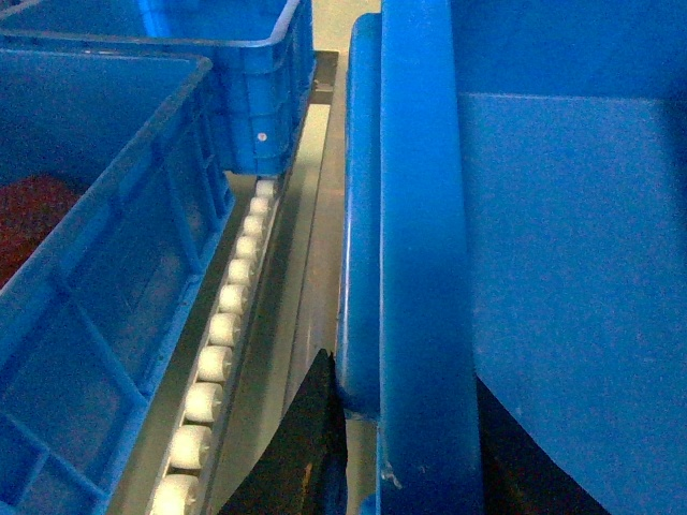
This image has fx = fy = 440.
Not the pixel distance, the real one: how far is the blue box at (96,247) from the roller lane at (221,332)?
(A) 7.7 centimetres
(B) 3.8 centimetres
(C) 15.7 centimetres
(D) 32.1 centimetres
(C) 15.7 centimetres
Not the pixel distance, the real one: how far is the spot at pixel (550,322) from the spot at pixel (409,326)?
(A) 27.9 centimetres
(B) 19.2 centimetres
(B) 19.2 centimetres
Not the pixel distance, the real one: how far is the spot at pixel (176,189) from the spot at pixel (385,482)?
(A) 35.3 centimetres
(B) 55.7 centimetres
(A) 35.3 centimetres
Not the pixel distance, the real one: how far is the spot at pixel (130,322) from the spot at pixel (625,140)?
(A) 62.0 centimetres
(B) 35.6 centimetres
(B) 35.6 centimetres
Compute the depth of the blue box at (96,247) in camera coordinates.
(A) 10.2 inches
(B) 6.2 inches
(A) 10.2 inches
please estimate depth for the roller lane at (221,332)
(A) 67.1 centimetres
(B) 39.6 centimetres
(B) 39.6 centimetres
